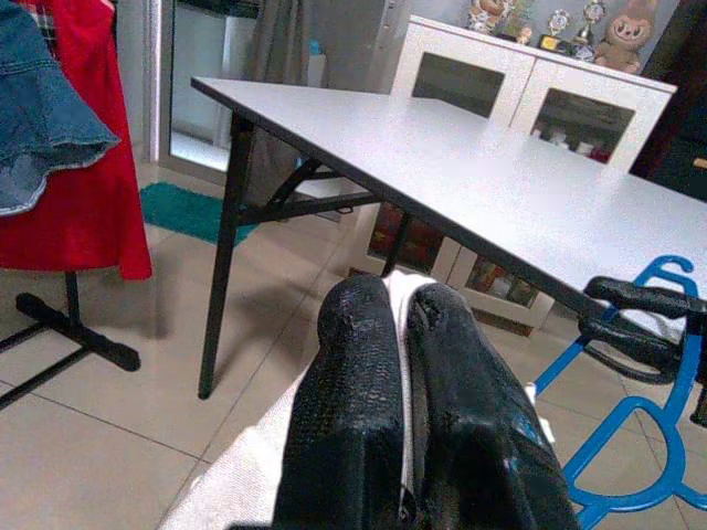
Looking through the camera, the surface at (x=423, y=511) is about 6.6 cm away.
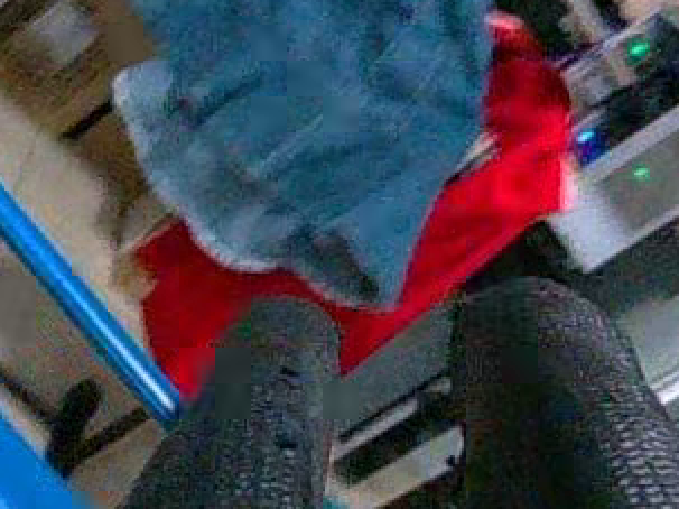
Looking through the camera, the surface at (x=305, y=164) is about 87.7 cm away.
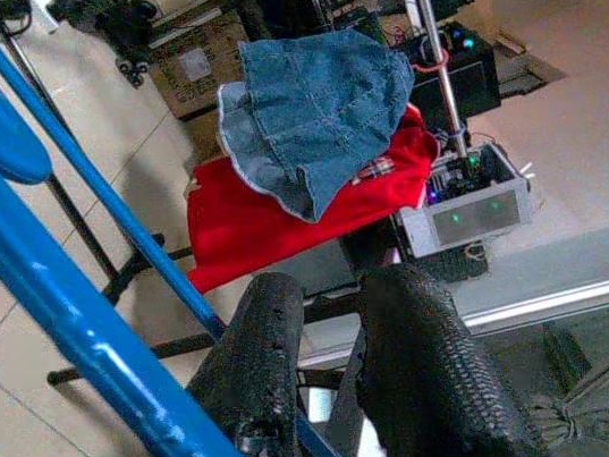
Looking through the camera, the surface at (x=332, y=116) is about 90.2 cm away.
